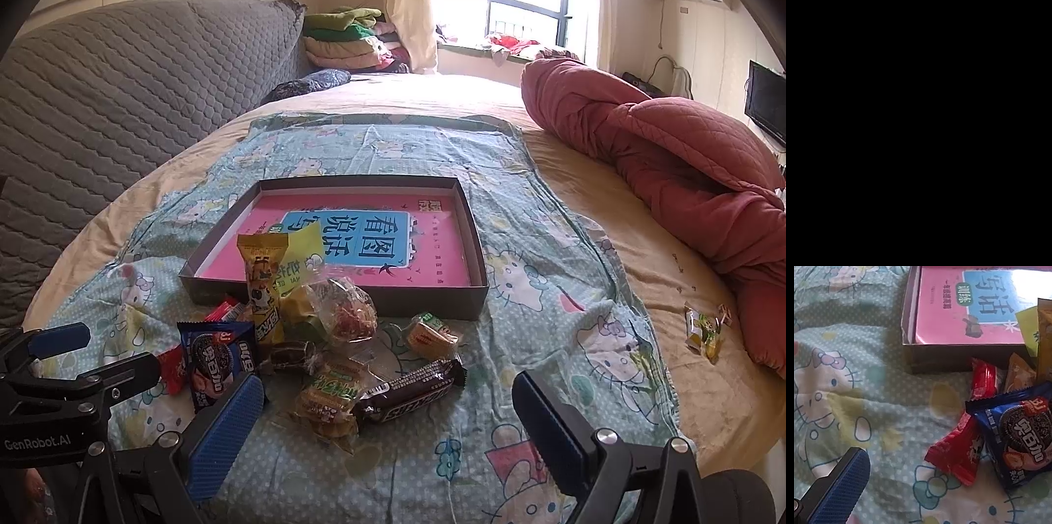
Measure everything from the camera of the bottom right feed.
In terms of distance from the camera, by what margin does the spot at x=1026, y=305 exceed the spot at x=839, y=423?
1. 10.6 inches
2. 5.4 inches
3. 2.8 inches
3.
Give me the depth of the spot at x=999, y=279.
1. 19.8 inches
2. 4.7 inches
3. 12.3 inches
4. 7.6 inches
3.
What's the distance to the spot at x=901, y=512 from the camera position?
1. 11.7 inches
2. 6.8 inches
2.
Compare the spot at x=1033, y=431 with the spot at x=934, y=399: which one is closer to the camera?
1. the spot at x=934, y=399
2. the spot at x=1033, y=431
2.
What is the distance between the spot at x=901, y=512 and the spot at x=821, y=317, measured point to point?
1. 5.0 inches
2. 10.0 inches
2.
Give me the range from the camera to the spot at x=821, y=317.
1. 12.2 inches
2. 39.6 inches
3. 22.0 inches
1.
